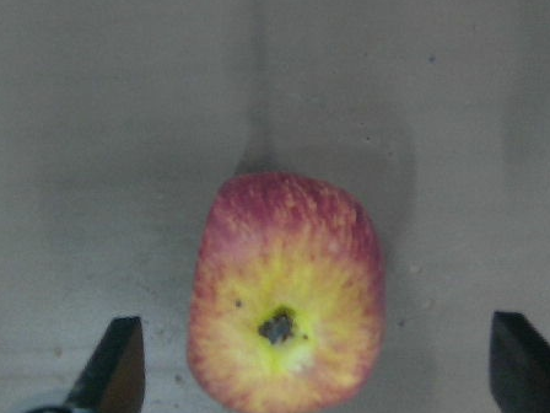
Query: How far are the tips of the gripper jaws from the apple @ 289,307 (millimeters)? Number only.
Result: 15
